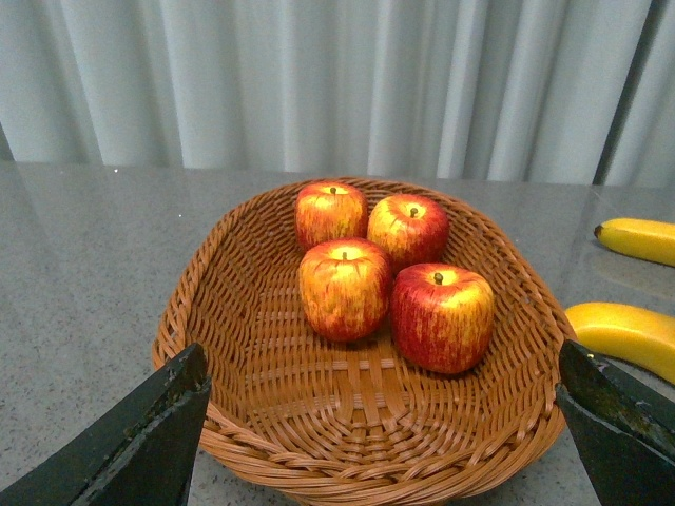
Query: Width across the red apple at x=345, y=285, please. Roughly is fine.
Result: The red apple at x=345, y=285 measures 6 cm across.
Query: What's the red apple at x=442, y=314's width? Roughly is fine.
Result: The real width of the red apple at x=442, y=314 is roughly 6 cm.
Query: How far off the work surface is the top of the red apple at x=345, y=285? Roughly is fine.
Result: Measured up from the work surface, the highest point of the red apple at x=345, y=285 is at 7 cm.
